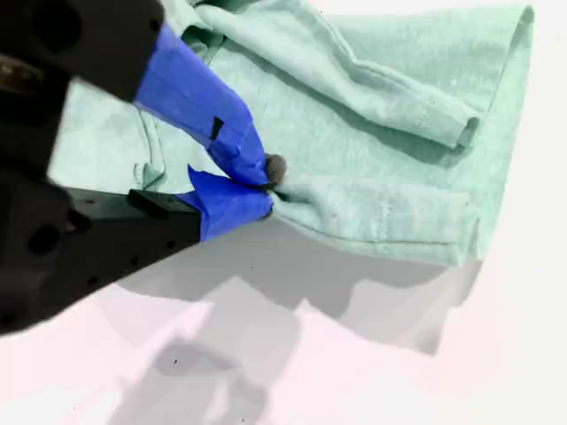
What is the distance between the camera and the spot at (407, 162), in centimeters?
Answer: 15.7 cm
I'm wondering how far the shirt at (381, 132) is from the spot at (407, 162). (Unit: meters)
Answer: 0.019 m
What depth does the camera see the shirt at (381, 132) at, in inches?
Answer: 6.4 in
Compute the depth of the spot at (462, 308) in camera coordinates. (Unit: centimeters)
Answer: 14.6 cm
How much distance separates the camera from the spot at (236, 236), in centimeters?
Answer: 19.5 cm
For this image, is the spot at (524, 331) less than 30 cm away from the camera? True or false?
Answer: True
